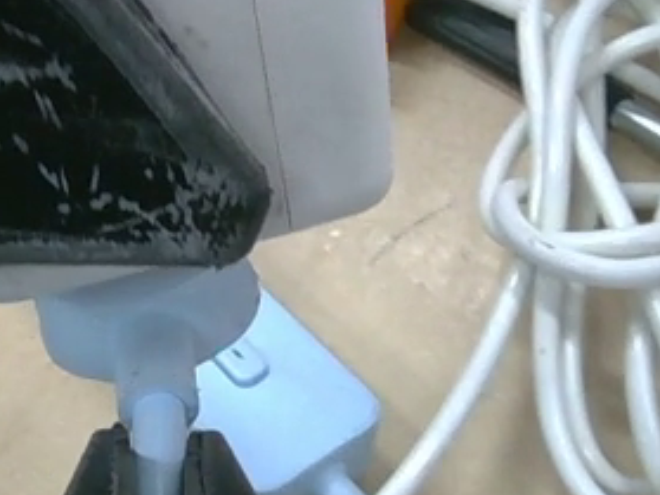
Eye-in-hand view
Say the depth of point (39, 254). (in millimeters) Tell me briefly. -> Measured from the camera, point (39, 254) is 105 mm away.
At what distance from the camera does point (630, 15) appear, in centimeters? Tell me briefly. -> Along the camera's viewing axis, point (630, 15) is 33 cm out.
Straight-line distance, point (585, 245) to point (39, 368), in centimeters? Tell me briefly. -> The 3D distance between point (585, 245) and point (39, 368) comes to 18 cm.
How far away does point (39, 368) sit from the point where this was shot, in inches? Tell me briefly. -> Point (39, 368) lies at roughly 13 in from the camera.
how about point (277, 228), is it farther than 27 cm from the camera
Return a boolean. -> False
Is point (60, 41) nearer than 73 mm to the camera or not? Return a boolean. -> False
